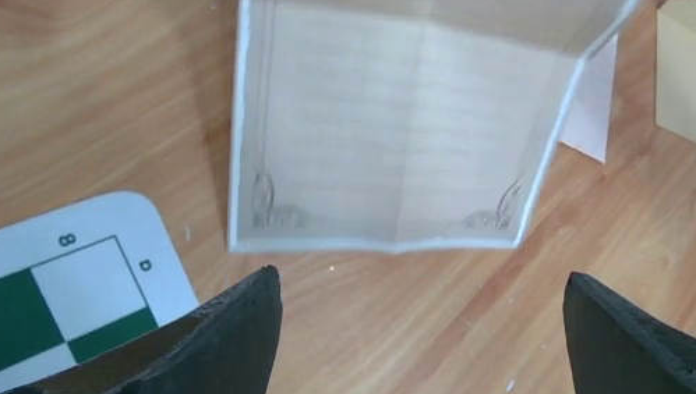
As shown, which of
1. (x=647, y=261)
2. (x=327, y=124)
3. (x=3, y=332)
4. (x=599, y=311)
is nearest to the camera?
(x=599, y=311)

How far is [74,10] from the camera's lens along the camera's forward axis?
1.032 ft

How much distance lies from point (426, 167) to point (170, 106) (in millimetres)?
138

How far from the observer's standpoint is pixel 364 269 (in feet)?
1.150

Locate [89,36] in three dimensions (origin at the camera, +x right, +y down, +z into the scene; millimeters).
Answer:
(-125, -78, 315)

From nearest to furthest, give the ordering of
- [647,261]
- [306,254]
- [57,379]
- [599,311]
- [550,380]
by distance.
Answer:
[57,379]
[599,311]
[306,254]
[550,380]
[647,261]

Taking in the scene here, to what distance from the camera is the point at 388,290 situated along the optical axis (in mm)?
354

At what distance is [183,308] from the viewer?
12.11 inches

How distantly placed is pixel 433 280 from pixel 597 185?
0.548 ft

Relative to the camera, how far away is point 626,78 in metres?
0.476

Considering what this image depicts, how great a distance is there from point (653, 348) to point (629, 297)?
38.4 centimetres

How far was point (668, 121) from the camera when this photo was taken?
489 millimetres

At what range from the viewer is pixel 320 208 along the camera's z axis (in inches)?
13.10

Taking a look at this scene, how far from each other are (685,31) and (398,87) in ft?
1.195

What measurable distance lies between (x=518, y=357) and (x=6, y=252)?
0.949ft

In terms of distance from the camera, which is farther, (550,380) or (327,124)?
(550,380)

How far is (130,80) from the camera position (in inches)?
12.56

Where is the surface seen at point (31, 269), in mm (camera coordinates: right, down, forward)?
(-139, 32, 286)

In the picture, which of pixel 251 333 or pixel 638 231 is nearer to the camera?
pixel 251 333

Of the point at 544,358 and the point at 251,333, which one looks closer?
the point at 251,333

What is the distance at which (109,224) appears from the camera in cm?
30.2

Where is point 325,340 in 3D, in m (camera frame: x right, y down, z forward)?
(-0.011, 0.079, 0.333)

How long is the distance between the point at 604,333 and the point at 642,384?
20mm
